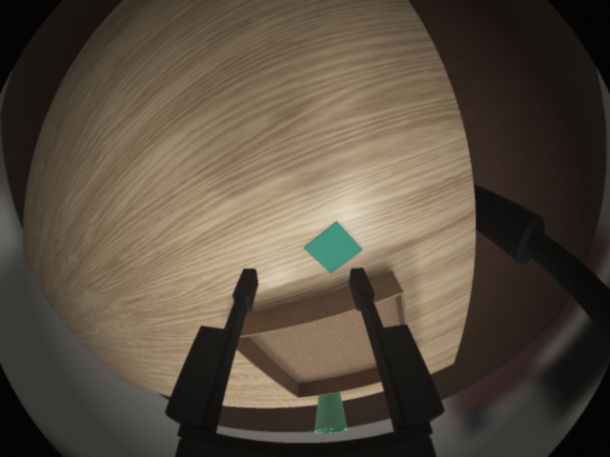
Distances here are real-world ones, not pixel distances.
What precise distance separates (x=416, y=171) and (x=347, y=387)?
1.276 feet

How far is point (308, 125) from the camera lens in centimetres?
16.8

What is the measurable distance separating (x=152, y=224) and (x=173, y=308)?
153mm

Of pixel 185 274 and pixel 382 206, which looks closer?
pixel 382 206

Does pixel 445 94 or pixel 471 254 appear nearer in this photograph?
pixel 445 94

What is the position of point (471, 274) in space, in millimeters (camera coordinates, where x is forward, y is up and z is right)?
(238, -70, 252)

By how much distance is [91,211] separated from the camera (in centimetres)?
20.4

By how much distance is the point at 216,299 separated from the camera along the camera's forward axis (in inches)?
10.14

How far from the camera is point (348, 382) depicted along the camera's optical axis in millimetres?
323

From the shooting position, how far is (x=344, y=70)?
14.5 cm

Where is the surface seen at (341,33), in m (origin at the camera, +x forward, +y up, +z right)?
(0.128, 0.178, 0.034)

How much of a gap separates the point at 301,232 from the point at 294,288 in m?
0.077

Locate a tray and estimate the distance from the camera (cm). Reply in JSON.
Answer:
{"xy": [321, 344], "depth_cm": 29.0}

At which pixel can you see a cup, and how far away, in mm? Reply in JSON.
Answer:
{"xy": [330, 414], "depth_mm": 299}

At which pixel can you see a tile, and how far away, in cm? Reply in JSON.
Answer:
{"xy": [333, 248], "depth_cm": 21.7}

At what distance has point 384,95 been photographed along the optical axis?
0.502ft

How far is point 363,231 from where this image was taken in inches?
8.29

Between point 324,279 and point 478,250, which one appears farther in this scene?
point 478,250

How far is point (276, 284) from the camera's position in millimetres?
242

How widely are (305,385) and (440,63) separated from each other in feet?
1.840
